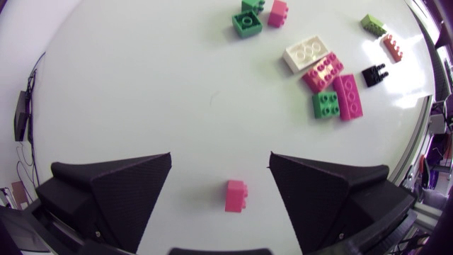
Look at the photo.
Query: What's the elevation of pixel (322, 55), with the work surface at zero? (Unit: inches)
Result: 0.9 inches
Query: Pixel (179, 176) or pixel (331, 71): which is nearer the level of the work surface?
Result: pixel (179, 176)
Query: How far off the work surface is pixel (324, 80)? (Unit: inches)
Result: 0.8 inches
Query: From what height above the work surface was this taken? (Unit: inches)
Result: 7.8 inches
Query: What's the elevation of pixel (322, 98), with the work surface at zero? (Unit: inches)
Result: 0.9 inches
